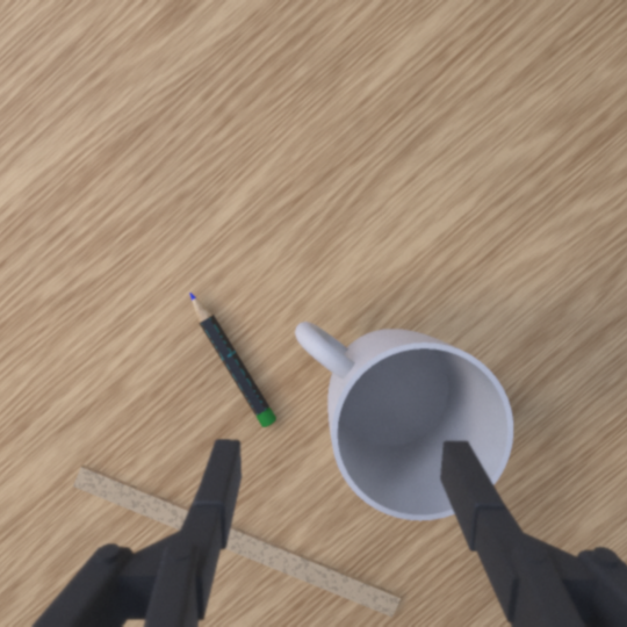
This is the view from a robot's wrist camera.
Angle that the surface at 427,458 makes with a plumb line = 4 degrees
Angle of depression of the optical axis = 85 degrees
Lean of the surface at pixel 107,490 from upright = 90 degrees
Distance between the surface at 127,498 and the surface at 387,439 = 0.160 m
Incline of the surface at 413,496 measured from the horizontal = 90 degrees
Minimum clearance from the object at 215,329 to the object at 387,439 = 0.033 m
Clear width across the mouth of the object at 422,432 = 0.075 m
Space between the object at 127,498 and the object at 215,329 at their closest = 0.066 m
